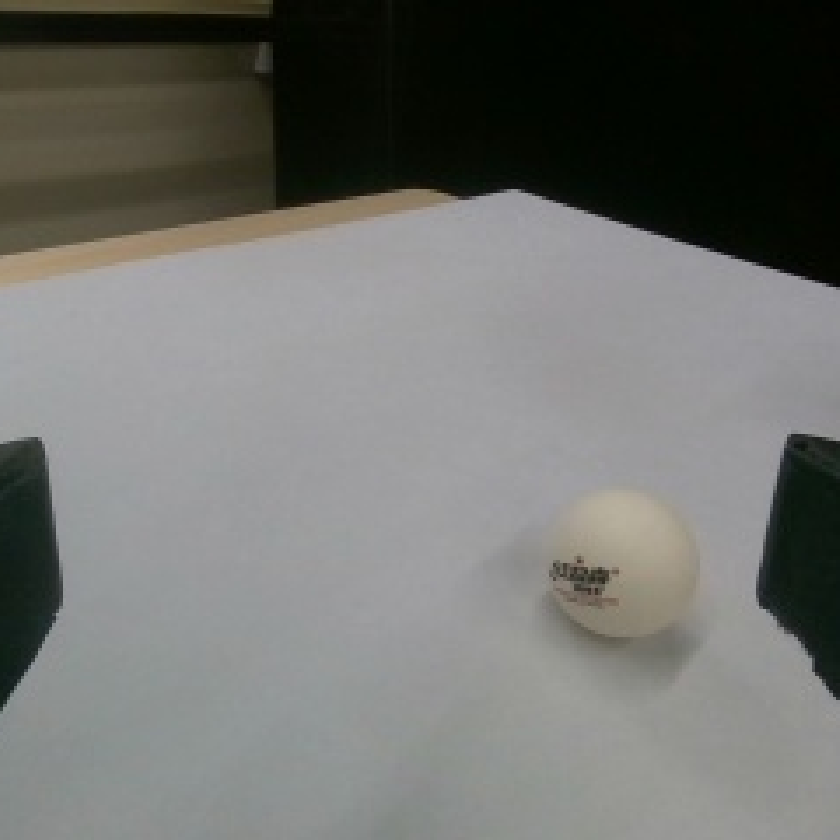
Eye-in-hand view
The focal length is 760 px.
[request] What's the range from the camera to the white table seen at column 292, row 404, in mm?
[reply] roughly 308 millimeters
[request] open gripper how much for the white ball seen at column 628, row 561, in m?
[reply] roughly 0.037 meters
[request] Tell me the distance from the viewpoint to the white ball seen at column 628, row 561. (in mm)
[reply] roughly 189 millimeters
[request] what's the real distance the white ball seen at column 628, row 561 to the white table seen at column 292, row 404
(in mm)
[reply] roughly 155 millimeters
